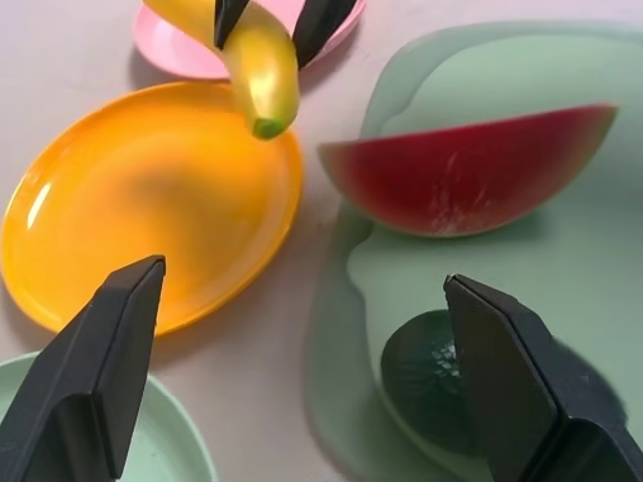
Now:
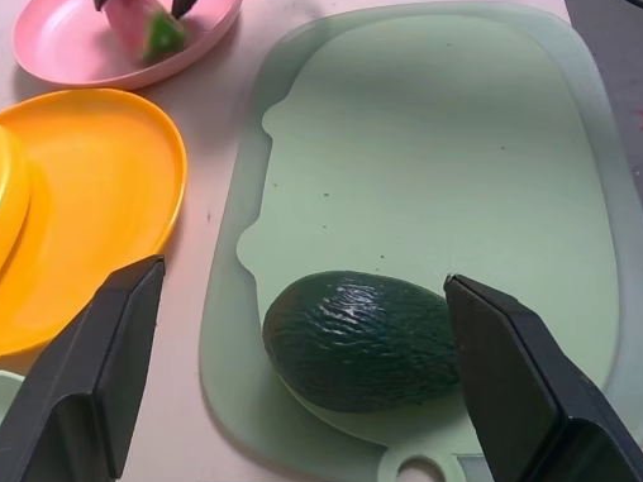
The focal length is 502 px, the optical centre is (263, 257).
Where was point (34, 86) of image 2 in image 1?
[151, 75]
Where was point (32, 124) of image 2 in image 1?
[149, 114]
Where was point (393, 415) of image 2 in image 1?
hidden
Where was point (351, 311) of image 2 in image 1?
hidden
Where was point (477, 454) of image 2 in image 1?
out of view
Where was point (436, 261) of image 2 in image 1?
[561, 303]
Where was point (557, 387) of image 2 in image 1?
on the gripper
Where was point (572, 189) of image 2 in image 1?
out of view
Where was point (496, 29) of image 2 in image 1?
out of view
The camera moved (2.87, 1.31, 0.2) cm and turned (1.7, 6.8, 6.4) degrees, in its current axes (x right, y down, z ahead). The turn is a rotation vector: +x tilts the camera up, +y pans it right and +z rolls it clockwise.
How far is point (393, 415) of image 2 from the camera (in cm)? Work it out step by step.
Same point in image 1: hidden, so can't triangulate
Depth by eye ≈ 20.4 cm
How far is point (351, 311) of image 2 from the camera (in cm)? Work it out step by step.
Same point in image 1: hidden, so can't triangulate
Depth by eye ≈ 17.4 cm
